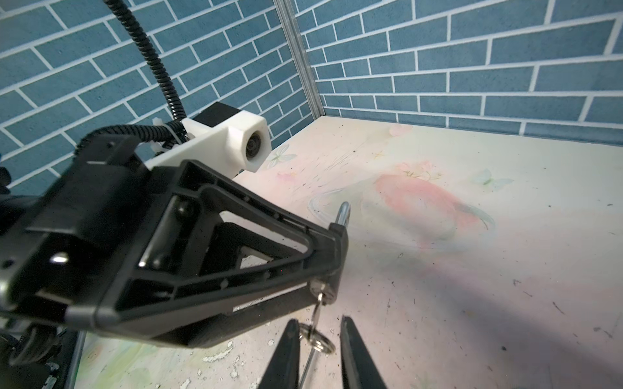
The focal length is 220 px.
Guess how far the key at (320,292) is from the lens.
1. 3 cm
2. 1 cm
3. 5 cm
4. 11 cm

4.

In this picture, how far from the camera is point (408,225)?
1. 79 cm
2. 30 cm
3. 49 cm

2.

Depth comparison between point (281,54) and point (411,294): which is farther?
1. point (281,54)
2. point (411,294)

1.

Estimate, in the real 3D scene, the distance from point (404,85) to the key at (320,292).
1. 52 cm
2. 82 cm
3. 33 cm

1.

